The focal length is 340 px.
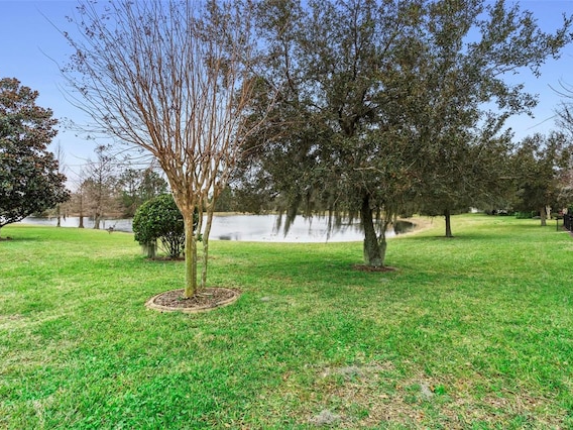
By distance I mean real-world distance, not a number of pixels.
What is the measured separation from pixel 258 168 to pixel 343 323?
3.77m

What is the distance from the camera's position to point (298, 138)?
20.5ft

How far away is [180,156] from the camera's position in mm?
4434

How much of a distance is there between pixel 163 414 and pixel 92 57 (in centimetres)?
435

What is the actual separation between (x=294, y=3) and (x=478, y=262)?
23.5 ft

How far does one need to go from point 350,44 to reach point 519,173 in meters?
3.74

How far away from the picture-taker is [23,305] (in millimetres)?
4566

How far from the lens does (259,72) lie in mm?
6026

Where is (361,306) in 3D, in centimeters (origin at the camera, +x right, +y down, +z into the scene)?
(102, 123, 450)

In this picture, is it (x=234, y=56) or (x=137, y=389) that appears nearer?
(x=137, y=389)

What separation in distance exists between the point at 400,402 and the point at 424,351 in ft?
2.87

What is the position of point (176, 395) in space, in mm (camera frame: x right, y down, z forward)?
(-763, 1250, 2379)

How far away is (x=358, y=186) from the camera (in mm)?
5365

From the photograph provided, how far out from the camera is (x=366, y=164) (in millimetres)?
5282

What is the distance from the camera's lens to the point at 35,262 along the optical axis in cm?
751

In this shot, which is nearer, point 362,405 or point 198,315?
point 362,405

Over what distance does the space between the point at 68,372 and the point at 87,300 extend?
2.32 m

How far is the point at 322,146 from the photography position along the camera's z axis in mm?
6025

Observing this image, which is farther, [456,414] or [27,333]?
[27,333]

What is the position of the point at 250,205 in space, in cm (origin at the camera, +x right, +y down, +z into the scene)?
(-74, -20, 712)

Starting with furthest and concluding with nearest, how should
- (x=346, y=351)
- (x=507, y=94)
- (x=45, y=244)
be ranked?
(x=45, y=244) → (x=507, y=94) → (x=346, y=351)

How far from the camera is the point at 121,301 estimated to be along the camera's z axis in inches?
187

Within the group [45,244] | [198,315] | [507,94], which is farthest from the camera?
[45,244]
